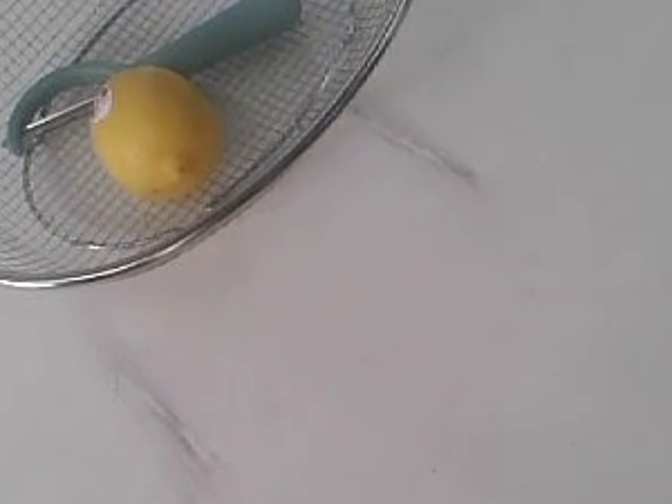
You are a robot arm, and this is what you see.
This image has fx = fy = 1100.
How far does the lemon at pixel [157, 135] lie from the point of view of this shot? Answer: ~482 millimeters
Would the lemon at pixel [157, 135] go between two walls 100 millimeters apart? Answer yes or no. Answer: yes
